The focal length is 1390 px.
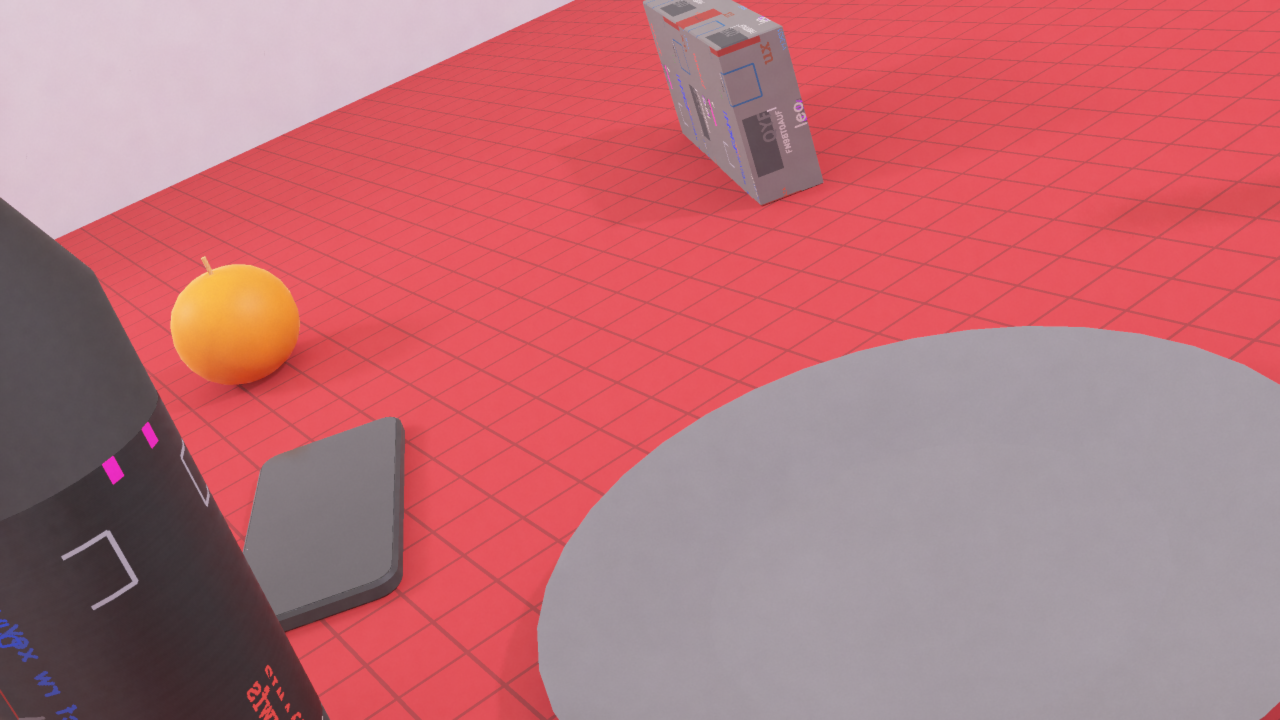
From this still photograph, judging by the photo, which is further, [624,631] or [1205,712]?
[624,631]

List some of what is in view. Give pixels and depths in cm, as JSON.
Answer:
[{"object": "box", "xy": [736, 94], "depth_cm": 74.4}]

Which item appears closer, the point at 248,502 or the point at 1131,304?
the point at 1131,304

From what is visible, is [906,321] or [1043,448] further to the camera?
[906,321]

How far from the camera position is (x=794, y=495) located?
504 millimetres

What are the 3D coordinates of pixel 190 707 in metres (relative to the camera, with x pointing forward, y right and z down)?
(0.364, -0.117, 0.091)

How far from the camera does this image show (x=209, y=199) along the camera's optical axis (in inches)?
46.02

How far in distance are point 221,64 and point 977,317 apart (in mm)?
884

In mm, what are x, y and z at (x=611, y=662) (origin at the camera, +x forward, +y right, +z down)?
(434, -9, 94)

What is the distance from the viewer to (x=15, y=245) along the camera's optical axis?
0.332 m

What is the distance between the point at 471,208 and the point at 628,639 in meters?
0.531

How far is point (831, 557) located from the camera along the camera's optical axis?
465 millimetres

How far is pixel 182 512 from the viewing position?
1.187ft

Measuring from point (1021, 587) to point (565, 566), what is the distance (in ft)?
0.498

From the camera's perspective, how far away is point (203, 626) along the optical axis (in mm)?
365

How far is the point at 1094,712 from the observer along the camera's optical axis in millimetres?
364

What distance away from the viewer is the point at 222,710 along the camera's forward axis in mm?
370

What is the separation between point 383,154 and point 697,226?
432mm
